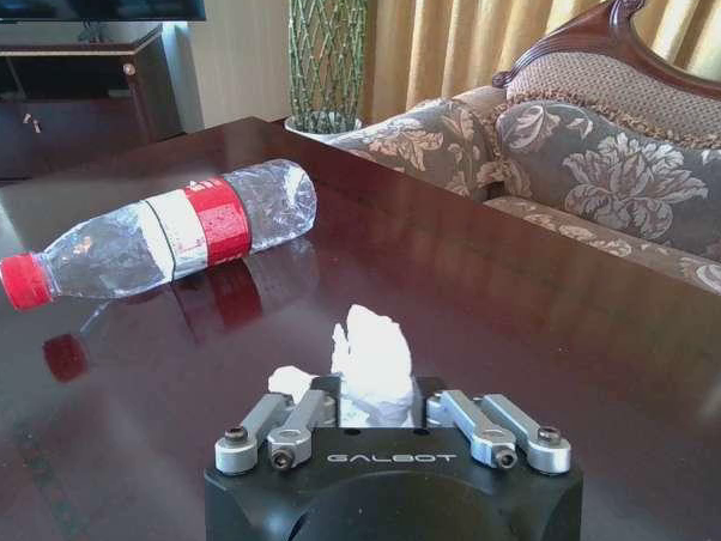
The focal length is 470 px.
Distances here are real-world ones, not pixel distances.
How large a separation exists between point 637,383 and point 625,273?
11.4 cm

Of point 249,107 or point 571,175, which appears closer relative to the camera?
point 571,175

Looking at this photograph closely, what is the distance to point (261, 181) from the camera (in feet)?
1.12

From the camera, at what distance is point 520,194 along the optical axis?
132.1cm

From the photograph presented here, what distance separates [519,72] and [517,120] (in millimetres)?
311

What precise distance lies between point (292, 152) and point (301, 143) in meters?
0.03

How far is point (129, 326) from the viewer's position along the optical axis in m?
0.30

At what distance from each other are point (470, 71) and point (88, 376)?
7.467 ft

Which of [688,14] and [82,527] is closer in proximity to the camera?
[82,527]

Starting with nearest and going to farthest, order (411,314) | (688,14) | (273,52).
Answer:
(411,314) → (688,14) → (273,52)

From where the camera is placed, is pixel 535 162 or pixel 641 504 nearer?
pixel 641 504

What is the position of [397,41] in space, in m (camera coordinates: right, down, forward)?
(0.182, -1.147, 2.357)

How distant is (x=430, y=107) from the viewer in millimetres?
1364

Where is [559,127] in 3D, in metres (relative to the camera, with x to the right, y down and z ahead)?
(0.515, -0.370, 1.221)

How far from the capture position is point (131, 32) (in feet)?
6.74

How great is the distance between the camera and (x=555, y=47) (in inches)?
55.45

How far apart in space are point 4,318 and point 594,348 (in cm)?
38.0

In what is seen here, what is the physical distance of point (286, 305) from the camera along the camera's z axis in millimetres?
314

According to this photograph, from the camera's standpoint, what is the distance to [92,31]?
200.9 centimetres

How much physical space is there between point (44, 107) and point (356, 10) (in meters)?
1.34

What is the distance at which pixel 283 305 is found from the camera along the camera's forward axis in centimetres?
31.4

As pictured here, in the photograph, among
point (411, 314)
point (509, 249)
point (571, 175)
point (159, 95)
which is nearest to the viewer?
point (411, 314)

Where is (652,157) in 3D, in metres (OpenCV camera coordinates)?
(0.700, -0.272, 1.132)
